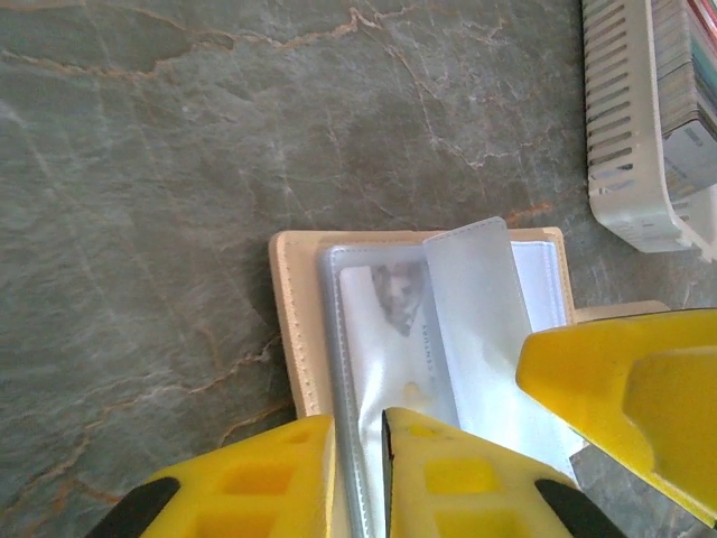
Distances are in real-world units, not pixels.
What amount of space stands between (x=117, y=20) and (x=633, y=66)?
26.0cm

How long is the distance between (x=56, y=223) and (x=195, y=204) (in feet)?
0.099

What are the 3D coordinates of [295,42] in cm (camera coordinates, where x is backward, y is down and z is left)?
(-13.7, -7.1, 1.8)

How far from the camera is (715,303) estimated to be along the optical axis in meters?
0.395

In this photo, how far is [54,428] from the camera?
0.282 feet

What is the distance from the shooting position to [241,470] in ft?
0.235

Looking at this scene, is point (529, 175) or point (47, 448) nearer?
point (47, 448)

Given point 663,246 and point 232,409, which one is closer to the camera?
point 232,409

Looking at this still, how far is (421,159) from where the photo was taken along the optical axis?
0.549 ft

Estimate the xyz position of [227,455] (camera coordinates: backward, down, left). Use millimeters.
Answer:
(-72, 30, 21)

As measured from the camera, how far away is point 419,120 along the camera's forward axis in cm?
17.0

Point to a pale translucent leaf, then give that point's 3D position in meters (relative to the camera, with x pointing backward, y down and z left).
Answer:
[476,314], at (-0.125, 0.013, -0.035)

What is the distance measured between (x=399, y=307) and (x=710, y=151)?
0.228m

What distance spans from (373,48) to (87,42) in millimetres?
95

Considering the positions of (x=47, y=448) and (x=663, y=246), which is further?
(x=663, y=246)

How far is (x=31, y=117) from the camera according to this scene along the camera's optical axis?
3.58 inches

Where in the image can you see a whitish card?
(387, 336)

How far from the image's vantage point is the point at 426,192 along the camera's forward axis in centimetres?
16.6

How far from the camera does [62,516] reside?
0.278 ft
